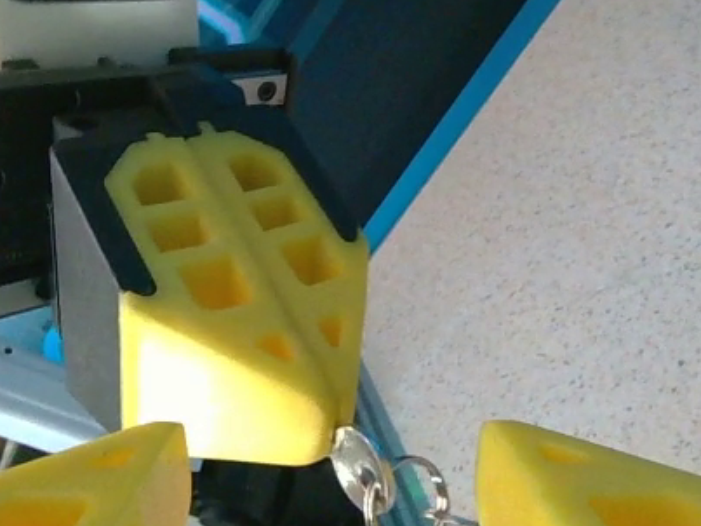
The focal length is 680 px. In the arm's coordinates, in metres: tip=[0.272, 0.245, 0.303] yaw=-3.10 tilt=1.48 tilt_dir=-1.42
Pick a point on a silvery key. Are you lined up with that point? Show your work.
Silvery key: at (366, 469)
Going straight down, the gripper lands: below the picture
Gap right in the picture ≈ -0.008 m
Gap up in the picture ≈ 0.007 m
Picture right, in the arm's axes = (cos(yaw), sin(yaw)) = (cos(-3.10), sin(-3.10)) = (-0.999, -0.042)
Picture up, in the arm's axes = (-sin(yaw), cos(yaw)) = (0.042, -0.999)
Move = gap right × picture right + gap up × picture up = -0.008 × (-0.999, -0.042) + 0.007 × (0.042, -0.999) = (0.008, -0.007) m
Goal = tip + move = (0.272, 0.245) + (0.008, -0.007) = (0.280, 0.238) m
Length of the move = √(0.008² + (-0.007)²) = 0.011 m
Lined up (within 0.02 m)? 0.011 < 0.02, so yes
